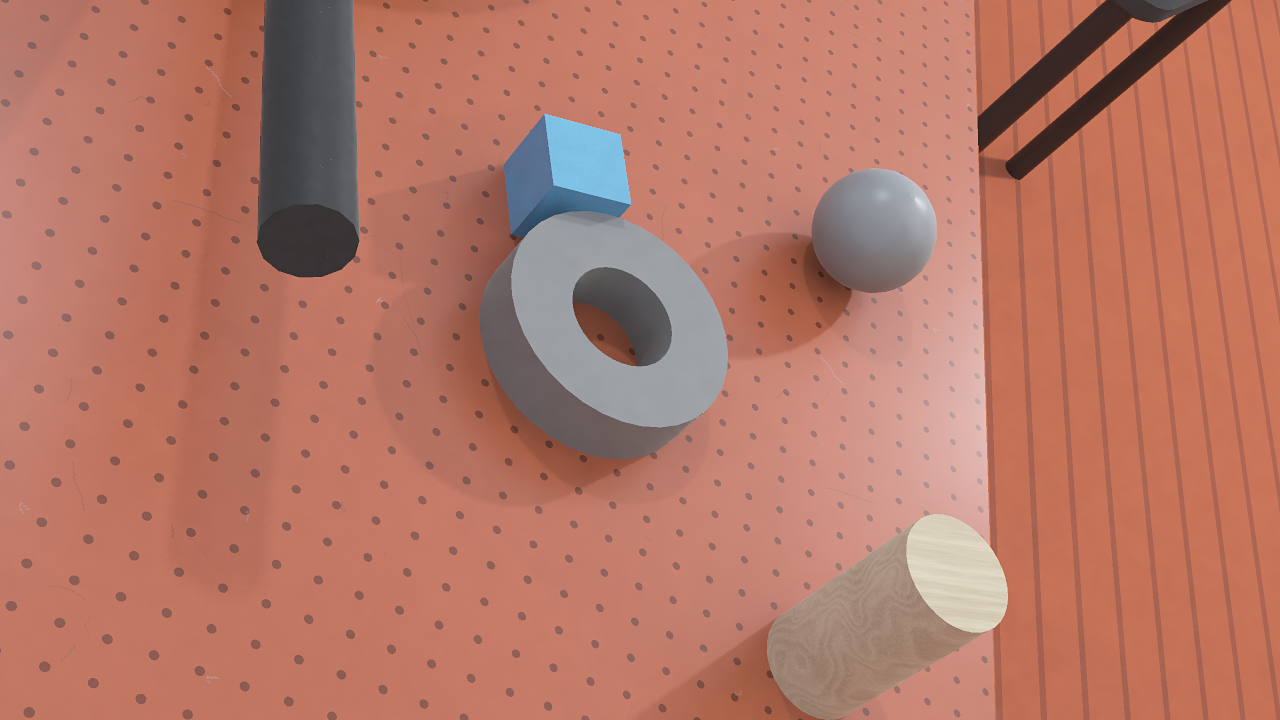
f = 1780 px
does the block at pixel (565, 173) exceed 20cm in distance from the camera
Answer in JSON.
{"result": true}
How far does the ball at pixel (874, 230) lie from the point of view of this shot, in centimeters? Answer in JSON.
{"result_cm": 55.0}
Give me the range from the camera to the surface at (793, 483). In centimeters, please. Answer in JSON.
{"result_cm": 52.2}
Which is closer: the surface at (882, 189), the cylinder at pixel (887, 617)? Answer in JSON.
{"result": "cylinder at pixel (887, 617)"}
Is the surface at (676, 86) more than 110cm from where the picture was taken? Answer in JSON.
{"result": false}
